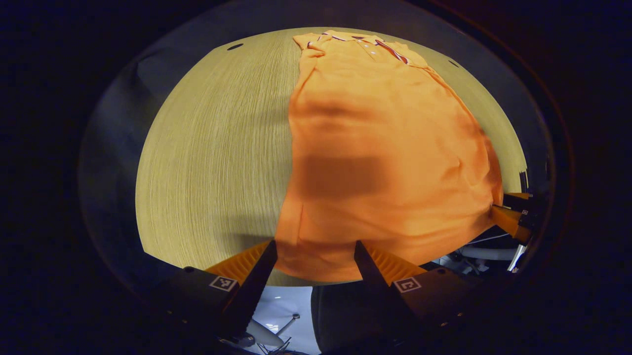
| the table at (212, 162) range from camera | 167mm |
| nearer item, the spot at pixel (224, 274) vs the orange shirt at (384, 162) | the spot at pixel (224, 274) |
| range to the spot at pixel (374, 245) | 143mm |
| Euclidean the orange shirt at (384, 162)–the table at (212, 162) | 206mm |
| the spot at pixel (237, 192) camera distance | 158mm |
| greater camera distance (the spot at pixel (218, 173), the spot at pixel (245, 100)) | the spot at pixel (245, 100) |
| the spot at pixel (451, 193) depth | 147mm |
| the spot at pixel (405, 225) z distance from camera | 144mm |
